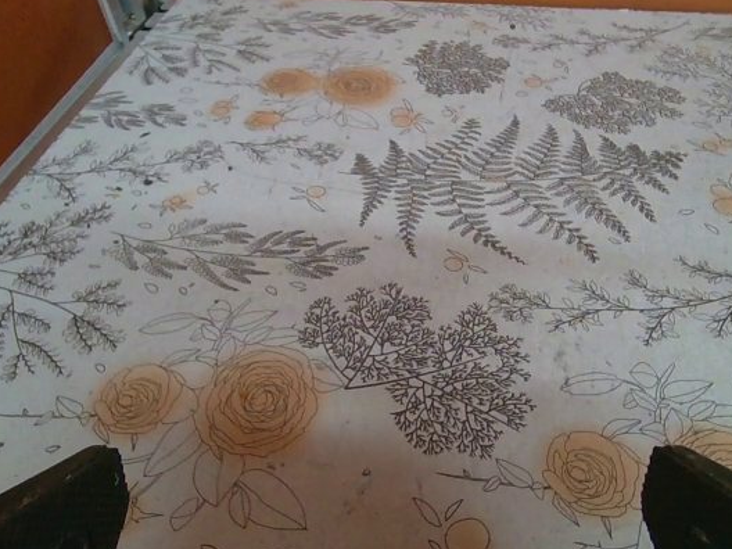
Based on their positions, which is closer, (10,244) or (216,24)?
(10,244)

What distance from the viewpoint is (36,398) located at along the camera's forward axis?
18.3cm

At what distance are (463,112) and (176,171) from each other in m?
0.148

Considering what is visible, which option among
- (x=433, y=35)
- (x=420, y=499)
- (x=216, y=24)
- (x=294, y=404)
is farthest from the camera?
(x=216, y=24)

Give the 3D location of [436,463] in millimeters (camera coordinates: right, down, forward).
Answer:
(21, 57, 162)

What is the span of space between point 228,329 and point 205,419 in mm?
36

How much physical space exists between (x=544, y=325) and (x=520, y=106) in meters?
0.143

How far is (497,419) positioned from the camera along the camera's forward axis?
0.560 feet

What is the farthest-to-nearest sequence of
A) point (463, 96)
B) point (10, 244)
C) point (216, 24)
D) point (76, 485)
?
point (216, 24) > point (463, 96) > point (10, 244) > point (76, 485)

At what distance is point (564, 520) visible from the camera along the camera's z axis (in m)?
0.149

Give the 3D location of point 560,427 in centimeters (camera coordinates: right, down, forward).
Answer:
(6.1, 4.8, 16.8)

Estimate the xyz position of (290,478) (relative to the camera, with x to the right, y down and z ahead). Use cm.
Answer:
(-2.3, 6.1, 16.1)

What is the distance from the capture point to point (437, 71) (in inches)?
12.30

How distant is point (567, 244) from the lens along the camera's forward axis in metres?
0.219

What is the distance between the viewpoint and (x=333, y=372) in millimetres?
185

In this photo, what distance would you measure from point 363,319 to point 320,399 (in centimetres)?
3.5

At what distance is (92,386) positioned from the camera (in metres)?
0.185

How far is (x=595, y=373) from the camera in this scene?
0.179 m

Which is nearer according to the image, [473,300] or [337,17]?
[473,300]

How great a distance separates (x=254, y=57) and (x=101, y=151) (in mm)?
112

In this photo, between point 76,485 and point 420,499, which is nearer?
point 76,485

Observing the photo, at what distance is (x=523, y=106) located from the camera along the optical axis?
0.940 ft

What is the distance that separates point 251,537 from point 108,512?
0.071m
